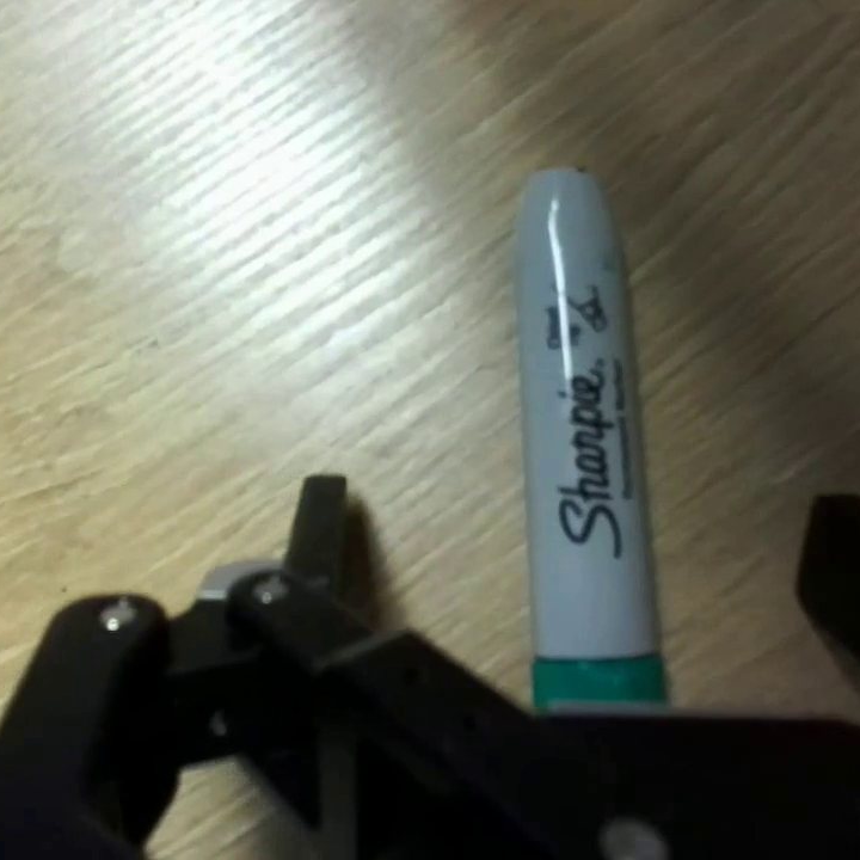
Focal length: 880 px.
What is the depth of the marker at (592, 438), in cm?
15.8
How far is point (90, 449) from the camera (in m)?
0.178
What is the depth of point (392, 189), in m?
0.178
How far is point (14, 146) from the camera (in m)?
0.186
